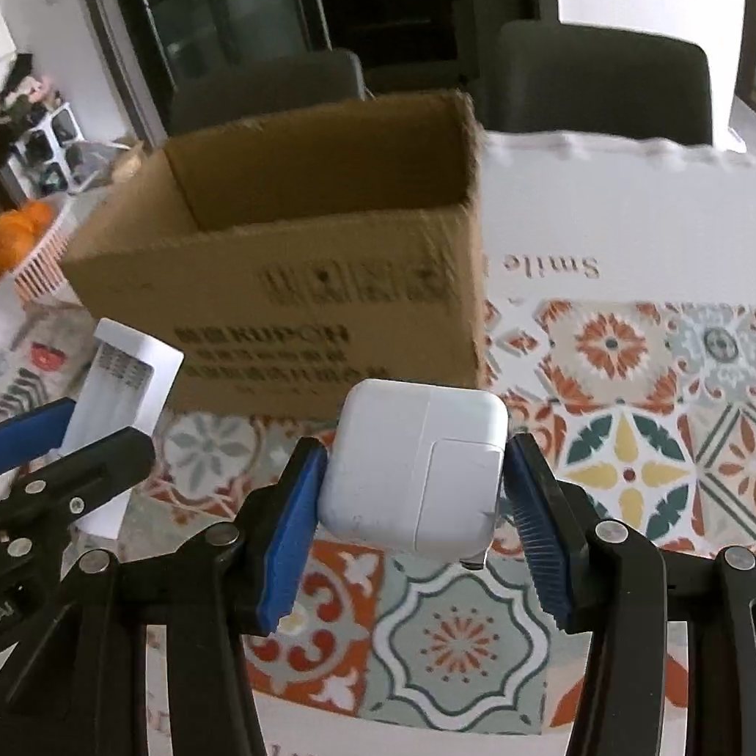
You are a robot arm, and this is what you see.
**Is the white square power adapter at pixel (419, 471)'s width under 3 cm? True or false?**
False.

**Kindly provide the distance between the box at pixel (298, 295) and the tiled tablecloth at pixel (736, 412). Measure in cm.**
Roughly 28.3 cm.

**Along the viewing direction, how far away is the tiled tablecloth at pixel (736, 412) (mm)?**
That's 246 mm.

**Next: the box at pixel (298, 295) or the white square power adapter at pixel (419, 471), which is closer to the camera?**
That would be the white square power adapter.

